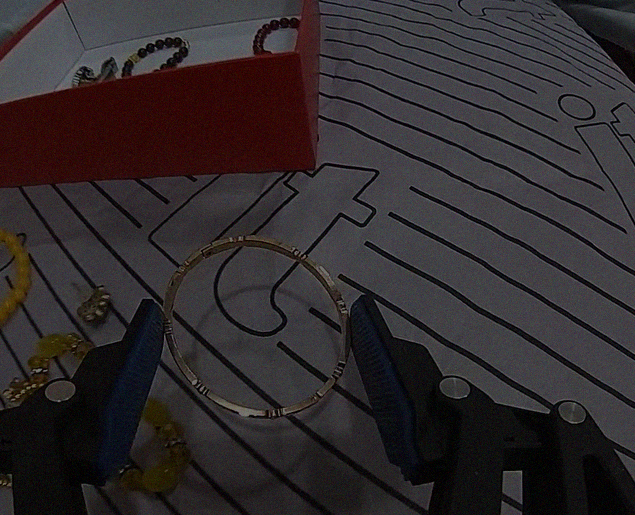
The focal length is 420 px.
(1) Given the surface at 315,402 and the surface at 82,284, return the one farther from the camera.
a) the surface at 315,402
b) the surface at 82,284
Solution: b) the surface at 82,284
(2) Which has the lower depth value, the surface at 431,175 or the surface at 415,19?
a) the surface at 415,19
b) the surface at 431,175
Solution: b) the surface at 431,175
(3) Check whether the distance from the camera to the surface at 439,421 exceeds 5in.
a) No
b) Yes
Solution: a) No
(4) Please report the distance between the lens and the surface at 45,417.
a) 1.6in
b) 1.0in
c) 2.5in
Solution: c) 2.5in
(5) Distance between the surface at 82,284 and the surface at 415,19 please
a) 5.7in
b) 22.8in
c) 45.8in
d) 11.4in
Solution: d) 11.4in
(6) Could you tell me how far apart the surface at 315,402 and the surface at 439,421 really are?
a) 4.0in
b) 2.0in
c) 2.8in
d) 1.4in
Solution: c) 2.8in
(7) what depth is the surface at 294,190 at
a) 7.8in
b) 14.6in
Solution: a) 7.8in
